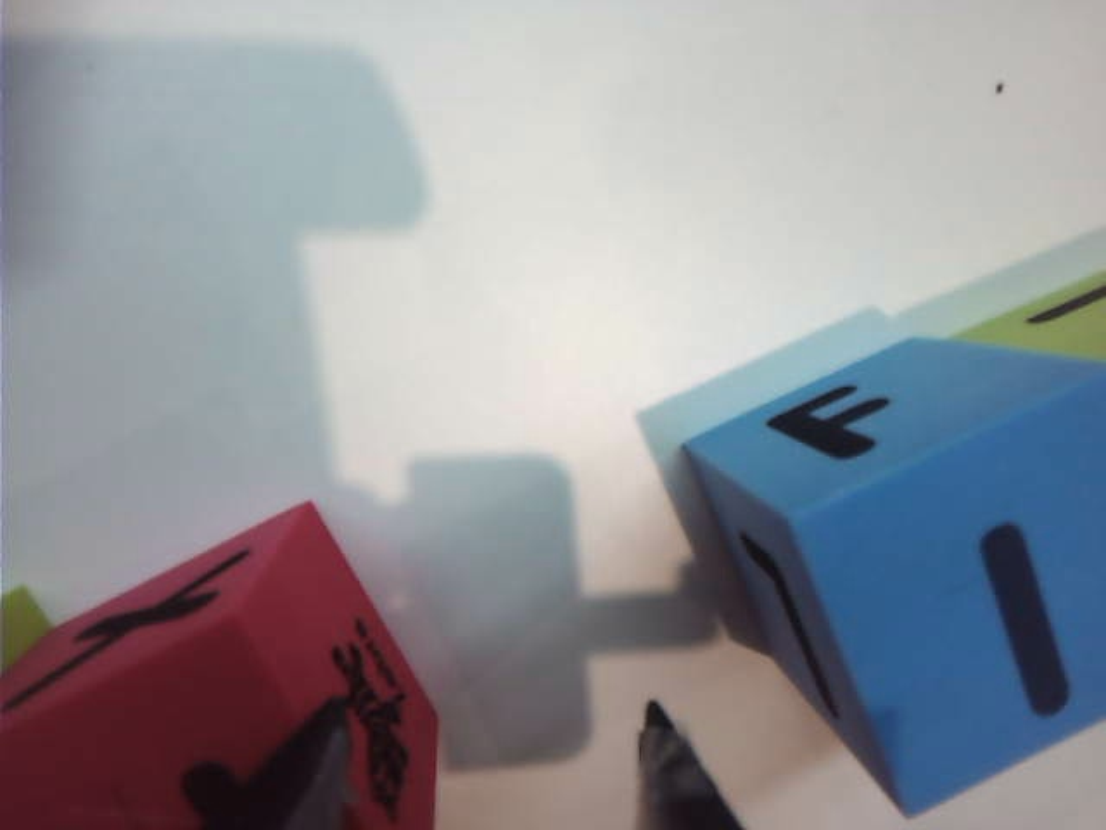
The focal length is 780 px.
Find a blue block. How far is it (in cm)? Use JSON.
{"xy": [908, 505], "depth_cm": 10.3}
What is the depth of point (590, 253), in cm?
14.1
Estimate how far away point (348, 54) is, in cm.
13.0
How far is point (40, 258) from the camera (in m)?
0.129
